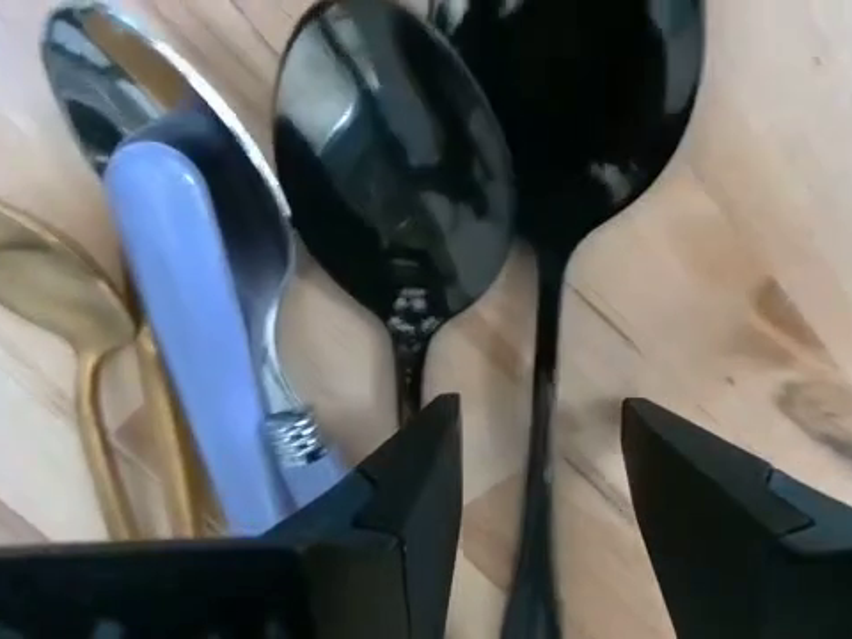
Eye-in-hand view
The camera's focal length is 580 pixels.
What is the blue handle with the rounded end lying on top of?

The silver spoon

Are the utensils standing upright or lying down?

Lying down

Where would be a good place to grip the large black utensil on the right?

By its long thin handle

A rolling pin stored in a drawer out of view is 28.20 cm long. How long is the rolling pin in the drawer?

28.20 cm

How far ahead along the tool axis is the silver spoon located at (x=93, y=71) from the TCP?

Around 0.3 inches to go.

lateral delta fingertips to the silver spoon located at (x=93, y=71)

Roughly 3.1 inches left.

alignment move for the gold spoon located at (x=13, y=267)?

You'd go 4.2 inches left and 1.0 inches up.

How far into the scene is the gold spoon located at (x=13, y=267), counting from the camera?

Roughly 4.4 inches from the viewpoint.

